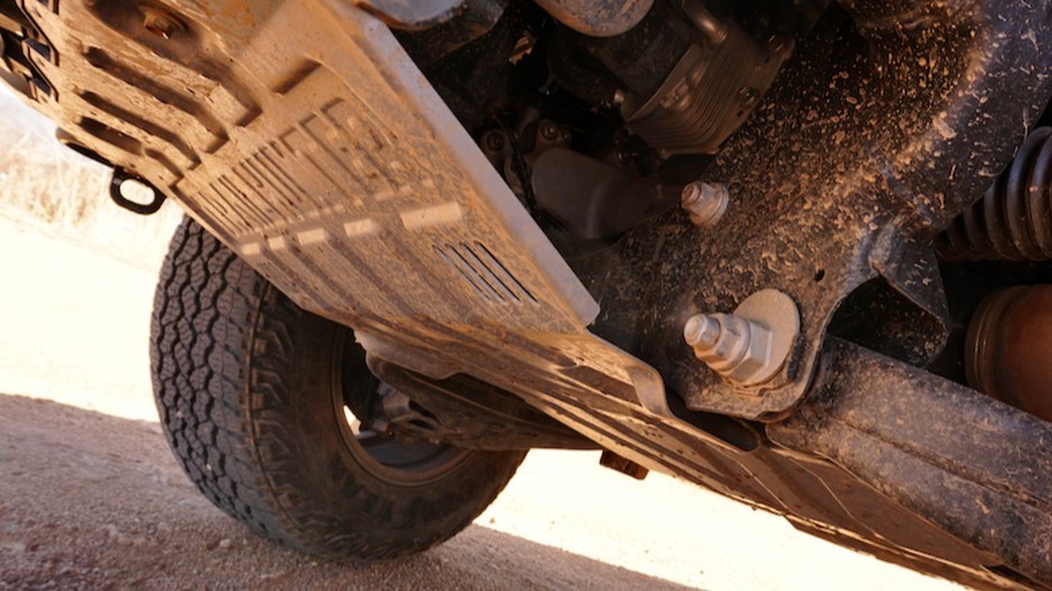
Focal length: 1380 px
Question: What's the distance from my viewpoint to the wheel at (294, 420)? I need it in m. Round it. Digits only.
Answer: 2.25

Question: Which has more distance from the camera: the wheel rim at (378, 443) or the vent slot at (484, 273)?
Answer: wheel rim

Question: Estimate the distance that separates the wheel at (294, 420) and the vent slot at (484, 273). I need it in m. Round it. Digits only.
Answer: 0.90

